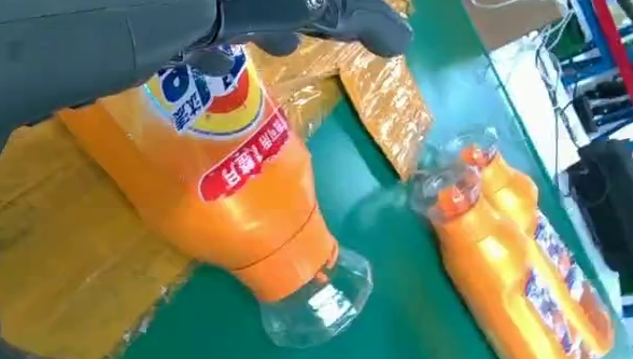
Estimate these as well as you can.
Of the spot at pixel (52, 130) and the spot at pixel (508, 31), is the latter farther from the camera? Reply YES or NO.
=> YES
Of the spot at pixel (337, 224) and the spot at pixel (138, 130), is the latter farther from the camera? Reply YES or NO.
=> NO
Of the spot at pixel (146, 114) and the spot at pixel (275, 349), is the latter farther from the camera? Reply YES or NO.
=> YES
Depth of the spot at pixel (57, 351) from the viewer?
=> 176 millimetres, roughly.
How far are the spot at pixel (146, 114) and the spot at pixel (337, 224) from each other?
=> 190 millimetres or so.
